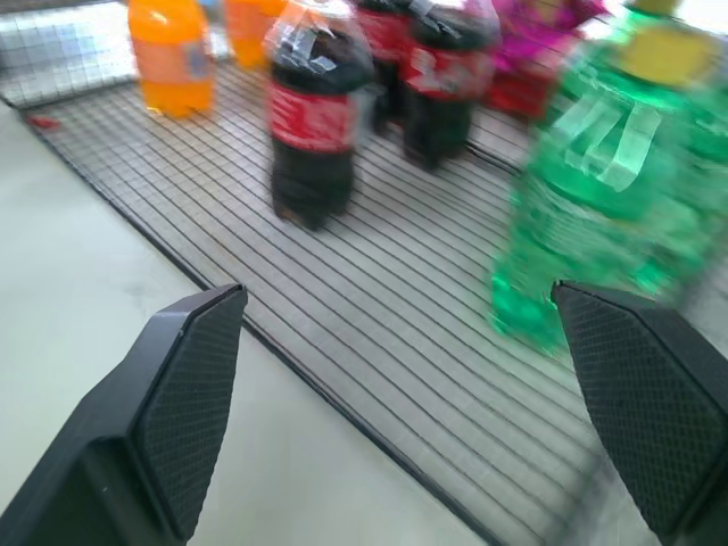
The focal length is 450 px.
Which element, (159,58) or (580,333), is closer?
(580,333)

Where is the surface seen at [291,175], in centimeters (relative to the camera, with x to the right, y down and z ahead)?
(-4.3, -6.2, 28.9)

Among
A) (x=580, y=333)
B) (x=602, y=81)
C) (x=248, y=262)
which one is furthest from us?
(x=248, y=262)

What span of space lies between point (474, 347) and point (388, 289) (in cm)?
6.4

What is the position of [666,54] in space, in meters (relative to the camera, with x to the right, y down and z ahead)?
(0.114, -0.081, 0.163)

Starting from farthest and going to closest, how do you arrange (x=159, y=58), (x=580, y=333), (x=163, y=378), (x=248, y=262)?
1. (x=159, y=58)
2. (x=248, y=262)
3. (x=580, y=333)
4. (x=163, y=378)

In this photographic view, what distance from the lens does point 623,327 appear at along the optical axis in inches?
3.02

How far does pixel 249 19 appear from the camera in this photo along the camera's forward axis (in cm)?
41.8

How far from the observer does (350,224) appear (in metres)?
0.325

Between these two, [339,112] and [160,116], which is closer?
[339,112]

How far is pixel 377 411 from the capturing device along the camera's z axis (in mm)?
223

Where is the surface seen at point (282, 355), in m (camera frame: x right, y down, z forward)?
(-0.041, 0.045, 0.240)

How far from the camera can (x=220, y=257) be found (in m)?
0.288

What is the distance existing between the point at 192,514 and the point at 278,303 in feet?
0.652

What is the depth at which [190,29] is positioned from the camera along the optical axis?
1.168 ft

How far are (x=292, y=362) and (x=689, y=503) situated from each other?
19.4 cm

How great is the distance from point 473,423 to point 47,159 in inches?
14.25

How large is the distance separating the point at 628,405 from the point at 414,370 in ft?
0.561

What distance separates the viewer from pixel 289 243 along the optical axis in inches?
11.97

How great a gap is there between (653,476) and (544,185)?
0.150m

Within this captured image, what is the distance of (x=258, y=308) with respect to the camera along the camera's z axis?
262mm

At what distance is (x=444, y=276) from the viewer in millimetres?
297

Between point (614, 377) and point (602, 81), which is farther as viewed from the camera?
point (602, 81)
